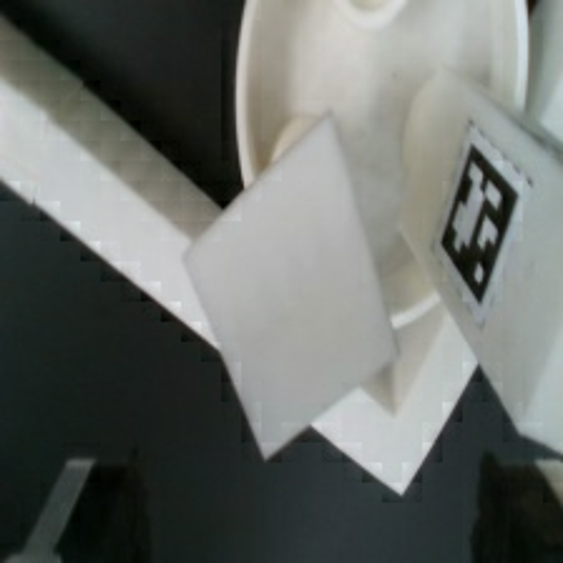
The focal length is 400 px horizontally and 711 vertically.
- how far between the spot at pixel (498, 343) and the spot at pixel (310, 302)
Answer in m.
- 0.057 m
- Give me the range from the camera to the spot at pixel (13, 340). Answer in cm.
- 19.6 cm
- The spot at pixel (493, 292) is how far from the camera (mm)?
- 110 mm
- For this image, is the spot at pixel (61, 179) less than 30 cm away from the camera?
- yes
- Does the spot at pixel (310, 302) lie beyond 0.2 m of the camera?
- no
